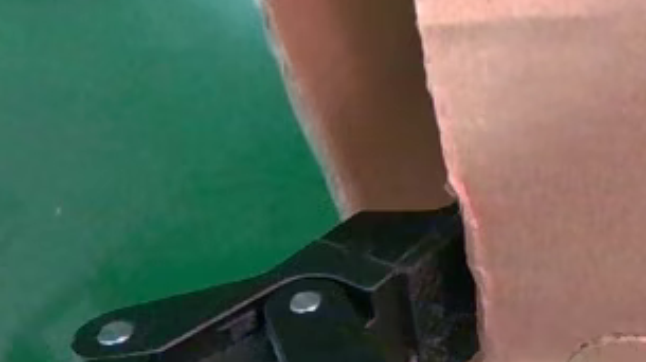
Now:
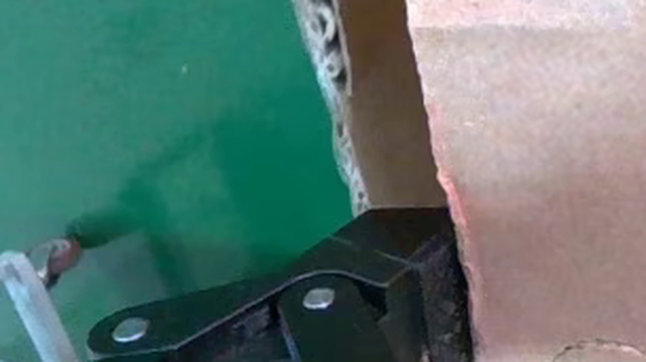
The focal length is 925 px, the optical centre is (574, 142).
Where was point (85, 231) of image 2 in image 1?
out of view
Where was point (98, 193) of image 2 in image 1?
out of view
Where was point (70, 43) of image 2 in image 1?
out of view
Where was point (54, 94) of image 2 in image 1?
out of view
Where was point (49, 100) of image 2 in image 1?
out of view
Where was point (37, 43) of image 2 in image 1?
out of view
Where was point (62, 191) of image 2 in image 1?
out of view
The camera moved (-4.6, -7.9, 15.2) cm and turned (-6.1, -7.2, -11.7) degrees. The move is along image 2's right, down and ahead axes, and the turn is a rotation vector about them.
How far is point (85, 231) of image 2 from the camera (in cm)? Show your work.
In image 1: out of view, so can't triangulate
Estimated depth ≈ 142.5 cm
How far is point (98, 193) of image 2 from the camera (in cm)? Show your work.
In image 1: out of view, so can't triangulate
Estimated depth ≈ 135.5 cm
